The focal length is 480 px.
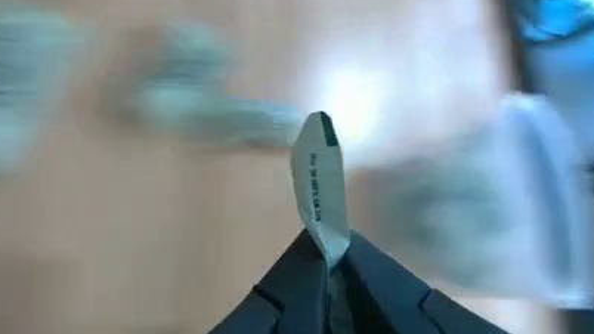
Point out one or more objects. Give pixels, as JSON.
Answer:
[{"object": "cup", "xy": [535, 212]}]

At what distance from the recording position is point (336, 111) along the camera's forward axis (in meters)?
0.270

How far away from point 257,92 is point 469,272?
12.9cm

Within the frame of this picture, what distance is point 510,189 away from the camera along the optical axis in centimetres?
19.6

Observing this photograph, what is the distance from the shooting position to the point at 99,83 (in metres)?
0.170

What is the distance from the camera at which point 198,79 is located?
19.8 cm

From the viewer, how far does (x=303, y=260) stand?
0.287 ft

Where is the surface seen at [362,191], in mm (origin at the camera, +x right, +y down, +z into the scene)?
(36, 13, 268)

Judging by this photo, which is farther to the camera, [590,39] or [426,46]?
[590,39]

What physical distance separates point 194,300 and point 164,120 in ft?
0.226

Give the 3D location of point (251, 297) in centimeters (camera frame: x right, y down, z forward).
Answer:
(-0.7, 2.0, 7.3)

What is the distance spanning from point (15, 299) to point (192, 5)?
13.7cm

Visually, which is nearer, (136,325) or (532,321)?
(136,325)

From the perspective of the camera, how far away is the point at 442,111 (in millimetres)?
370

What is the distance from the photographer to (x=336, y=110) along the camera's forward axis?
27.0 centimetres

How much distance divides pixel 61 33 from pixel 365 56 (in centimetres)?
19.3

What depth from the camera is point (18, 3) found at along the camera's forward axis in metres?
0.156

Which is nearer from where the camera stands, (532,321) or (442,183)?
(442,183)
